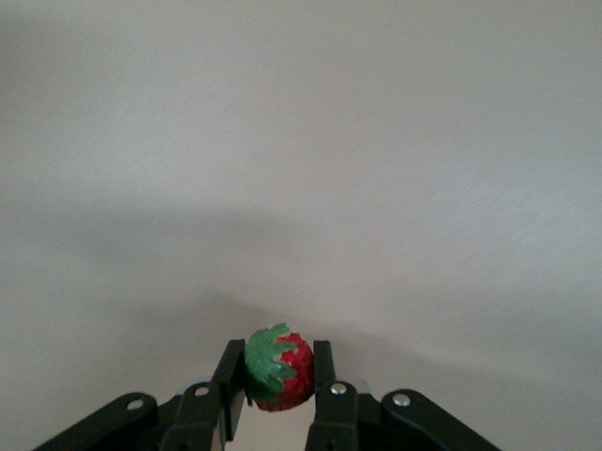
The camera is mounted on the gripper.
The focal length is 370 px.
From the camera, how far is the spot at pixel 371,244?
=> 209 millimeters
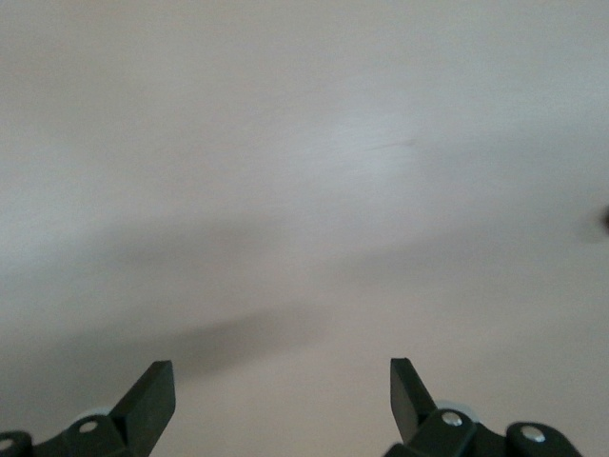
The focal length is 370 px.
From the camera, how far is the spot at pixel 486,379?
=> 339 millimeters
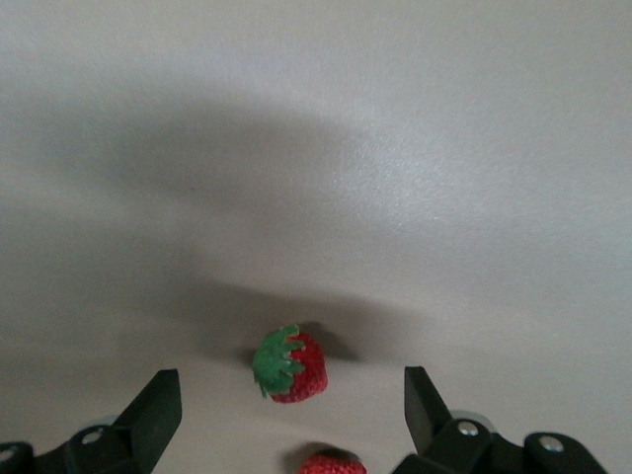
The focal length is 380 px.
From the camera, how far is the spot at pixel 148,377?
=> 178 millimeters
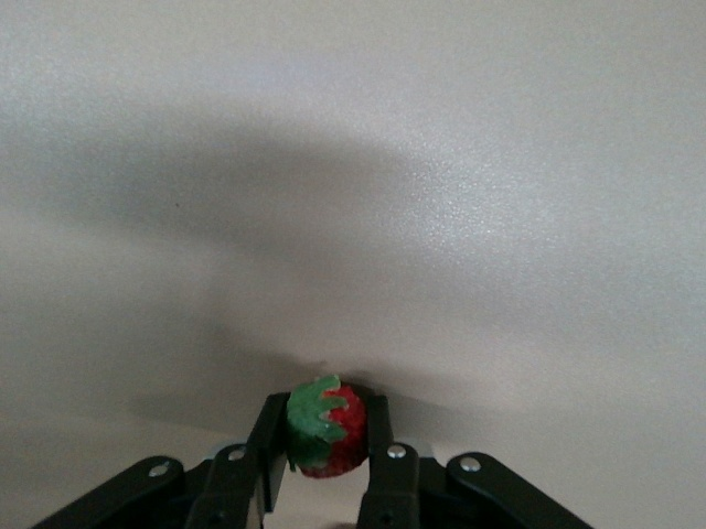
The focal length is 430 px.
From the camera, how far is the spot at pixel 169,316?
=> 149 millimeters
